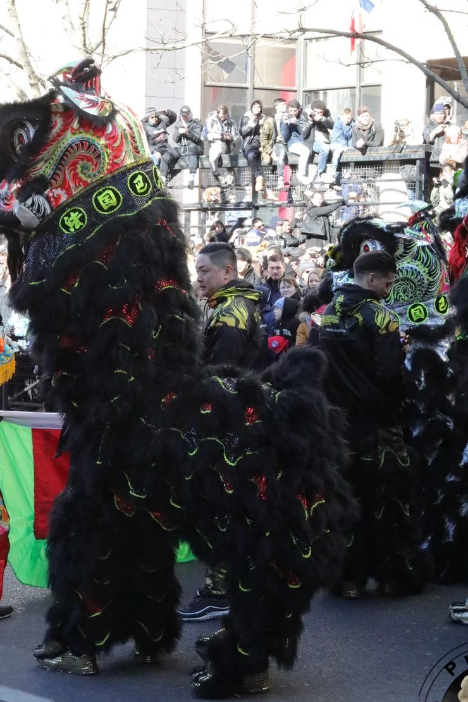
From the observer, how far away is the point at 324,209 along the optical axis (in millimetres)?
17616

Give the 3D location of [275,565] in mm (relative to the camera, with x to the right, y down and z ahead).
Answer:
(159, 823, 4633)

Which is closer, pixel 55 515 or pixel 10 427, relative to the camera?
pixel 55 515

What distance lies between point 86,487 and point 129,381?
46cm

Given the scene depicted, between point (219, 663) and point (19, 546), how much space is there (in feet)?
6.74

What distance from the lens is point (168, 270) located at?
492 centimetres

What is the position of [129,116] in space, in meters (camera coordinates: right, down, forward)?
(-0.44, -1.00, 5.04)

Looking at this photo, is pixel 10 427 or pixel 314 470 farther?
pixel 10 427

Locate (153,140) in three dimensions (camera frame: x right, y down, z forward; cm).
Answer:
(-148, -387, 2179)

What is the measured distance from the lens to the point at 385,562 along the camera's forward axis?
6.60 meters

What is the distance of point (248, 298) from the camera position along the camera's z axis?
20.4 feet

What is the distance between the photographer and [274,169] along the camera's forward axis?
2094 cm

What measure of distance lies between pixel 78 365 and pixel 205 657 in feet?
4.22

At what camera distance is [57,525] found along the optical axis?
495 centimetres

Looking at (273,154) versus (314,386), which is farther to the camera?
(273,154)

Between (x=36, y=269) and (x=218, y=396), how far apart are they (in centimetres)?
92

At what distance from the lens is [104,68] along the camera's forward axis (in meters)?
19.8

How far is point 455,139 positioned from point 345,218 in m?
2.06

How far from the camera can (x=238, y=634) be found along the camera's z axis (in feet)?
15.4

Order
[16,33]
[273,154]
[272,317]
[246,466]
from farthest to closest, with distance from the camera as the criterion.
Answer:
[273,154] > [16,33] > [272,317] > [246,466]

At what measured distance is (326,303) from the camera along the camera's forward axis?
8211 mm

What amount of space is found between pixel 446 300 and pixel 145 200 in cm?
293

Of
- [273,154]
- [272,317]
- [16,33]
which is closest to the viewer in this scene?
[272,317]
